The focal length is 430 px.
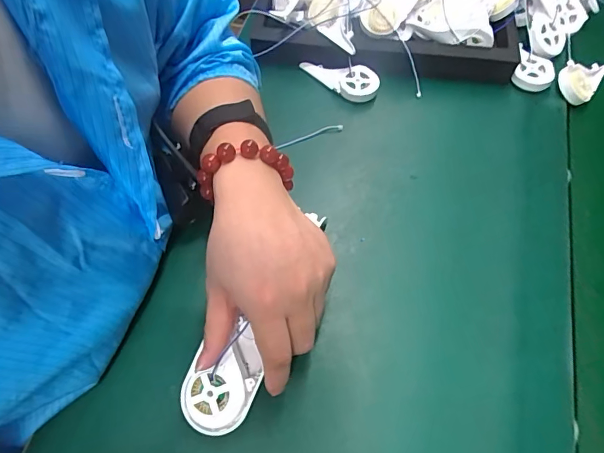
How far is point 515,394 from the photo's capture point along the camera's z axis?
1.076 ft

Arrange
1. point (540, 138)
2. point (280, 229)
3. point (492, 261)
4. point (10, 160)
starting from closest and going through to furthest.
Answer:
point (10, 160) → point (280, 229) → point (492, 261) → point (540, 138)

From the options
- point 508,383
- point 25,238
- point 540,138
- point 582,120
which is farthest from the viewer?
point 582,120

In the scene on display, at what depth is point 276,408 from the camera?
323 millimetres

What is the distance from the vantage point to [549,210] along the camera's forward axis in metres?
0.408

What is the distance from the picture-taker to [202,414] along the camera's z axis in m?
0.302

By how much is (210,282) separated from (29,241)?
0.113 m

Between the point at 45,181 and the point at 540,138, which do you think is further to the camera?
the point at 540,138

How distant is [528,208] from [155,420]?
0.382m

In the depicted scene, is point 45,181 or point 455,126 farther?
point 455,126

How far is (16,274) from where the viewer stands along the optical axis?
0.240 metres

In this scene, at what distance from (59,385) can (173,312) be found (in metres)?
0.101

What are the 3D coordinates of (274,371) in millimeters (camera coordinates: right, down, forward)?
(-19, 98, 288)

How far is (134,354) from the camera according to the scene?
1.155 ft

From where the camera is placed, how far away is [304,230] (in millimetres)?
309

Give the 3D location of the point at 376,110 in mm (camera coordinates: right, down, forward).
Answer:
(83, -128, 472)

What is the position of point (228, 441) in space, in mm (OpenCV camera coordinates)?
(-55, 159, 314)

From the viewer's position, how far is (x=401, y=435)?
32.3cm

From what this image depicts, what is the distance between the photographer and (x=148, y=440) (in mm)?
320

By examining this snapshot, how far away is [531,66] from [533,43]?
0.118ft

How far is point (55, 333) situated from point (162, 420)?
0.111 meters

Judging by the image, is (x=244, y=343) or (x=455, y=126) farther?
(x=455, y=126)

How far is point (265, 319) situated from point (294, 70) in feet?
1.096
